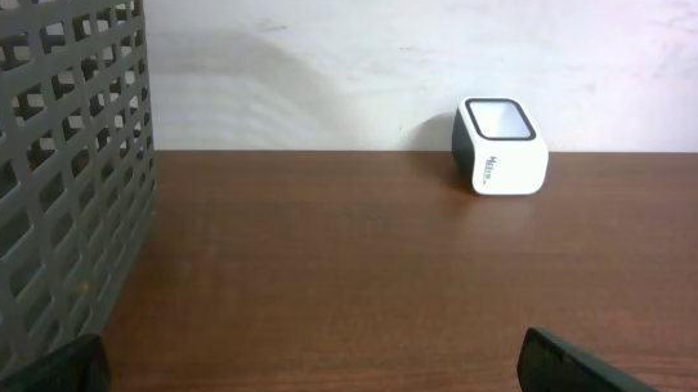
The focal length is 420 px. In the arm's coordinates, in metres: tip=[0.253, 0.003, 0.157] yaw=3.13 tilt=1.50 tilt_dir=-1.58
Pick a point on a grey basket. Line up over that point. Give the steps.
Grey basket: at (30, 179)
Spot straight below the gripper: below the image
Gap right in the image ~ -0.131 m
Gap up in the image ~ 0.104 m
Image right, in the arm's axes = (cos(yaw), sin(yaw)) = (cos(3.13), sin(3.13)) = (-1.000, 0.012)
Image up, in the arm's axes = (-sin(yaw), cos(yaw)) = (-0.012, -1.000)
Move = gap right * image right + gap up * image up = -0.131 * (-1.000, 0.012) + 0.104 * (-0.012, -1.000) = (0.130, -0.106) m
Target = tip + move = (0.253, 0.003) + (0.130, -0.106) = (0.383, -0.103) m
Distance to move = sqrt(0.130**2 + (-0.106)**2) = 0.168 m
Lined up already (within 0.02 m)? 0.168 >= 0.02, so no
